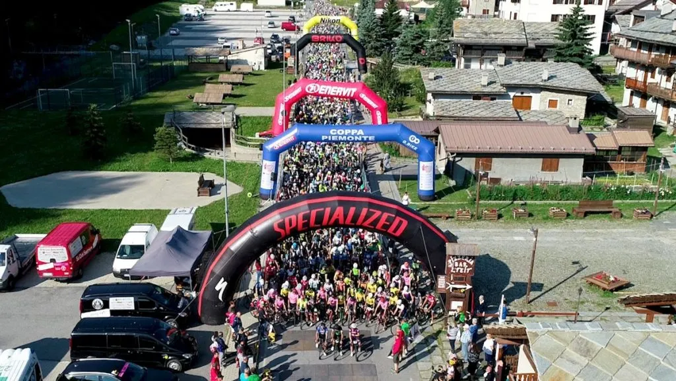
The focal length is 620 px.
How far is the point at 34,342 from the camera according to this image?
21.6m

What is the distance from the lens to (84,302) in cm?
2206

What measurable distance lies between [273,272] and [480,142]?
17.9m

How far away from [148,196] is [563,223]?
76.1 ft

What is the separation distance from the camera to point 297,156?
3712cm

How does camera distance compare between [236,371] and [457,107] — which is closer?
[236,371]

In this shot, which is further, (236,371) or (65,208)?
(65,208)

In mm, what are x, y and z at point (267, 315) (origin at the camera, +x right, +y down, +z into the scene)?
(-2555, 4480, 22234)

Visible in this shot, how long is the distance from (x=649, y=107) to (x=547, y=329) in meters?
49.8

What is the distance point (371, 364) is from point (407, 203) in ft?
44.8

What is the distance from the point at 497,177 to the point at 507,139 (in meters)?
2.36

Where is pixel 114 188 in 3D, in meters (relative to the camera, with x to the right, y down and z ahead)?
(-13.56, -0.14, 37.47)

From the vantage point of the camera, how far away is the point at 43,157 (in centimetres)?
4225

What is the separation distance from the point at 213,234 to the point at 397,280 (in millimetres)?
10126

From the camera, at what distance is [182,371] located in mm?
19938

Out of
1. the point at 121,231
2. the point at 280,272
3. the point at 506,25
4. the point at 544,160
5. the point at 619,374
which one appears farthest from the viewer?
the point at 506,25

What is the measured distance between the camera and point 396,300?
21906mm

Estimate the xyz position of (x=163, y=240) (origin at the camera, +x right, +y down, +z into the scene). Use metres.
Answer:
(-7.28, 2.08, 25.75)

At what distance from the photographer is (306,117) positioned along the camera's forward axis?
46094mm

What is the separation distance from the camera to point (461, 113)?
1793 inches

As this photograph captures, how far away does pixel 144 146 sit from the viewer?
45062mm

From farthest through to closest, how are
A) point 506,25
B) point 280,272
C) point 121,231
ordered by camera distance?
1. point 506,25
2. point 121,231
3. point 280,272

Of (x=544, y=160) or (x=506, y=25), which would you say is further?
(x=506, y=25)
